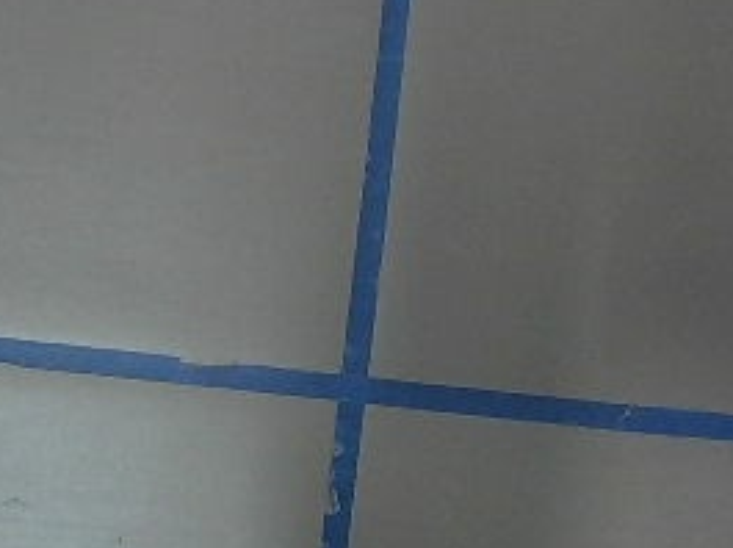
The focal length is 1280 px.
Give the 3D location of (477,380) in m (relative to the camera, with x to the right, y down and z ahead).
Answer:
(0.040, 0.039, 0.476)

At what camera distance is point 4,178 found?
0.459 meters

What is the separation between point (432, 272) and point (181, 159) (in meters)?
0.101

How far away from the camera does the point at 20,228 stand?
459 millimetres

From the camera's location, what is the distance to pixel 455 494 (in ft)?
1.558

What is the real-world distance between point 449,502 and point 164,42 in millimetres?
198

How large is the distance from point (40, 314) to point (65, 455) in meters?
0.053

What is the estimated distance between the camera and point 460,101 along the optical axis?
0.475 metres

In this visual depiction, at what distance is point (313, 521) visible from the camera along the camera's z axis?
0.470m

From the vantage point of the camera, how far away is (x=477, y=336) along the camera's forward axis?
0.476 m

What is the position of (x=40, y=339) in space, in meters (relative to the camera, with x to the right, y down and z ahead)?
(-0.119, 0.024, 0.460)

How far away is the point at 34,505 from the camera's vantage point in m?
0.460

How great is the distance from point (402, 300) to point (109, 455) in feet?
0.399

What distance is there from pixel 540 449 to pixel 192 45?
19.5 cm

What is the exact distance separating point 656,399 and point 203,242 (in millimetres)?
177

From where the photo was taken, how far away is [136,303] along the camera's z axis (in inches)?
18.25

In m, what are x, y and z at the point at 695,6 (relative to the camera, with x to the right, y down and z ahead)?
(0.119, -0.097, 0.484)

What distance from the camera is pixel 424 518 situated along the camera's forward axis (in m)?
0.474
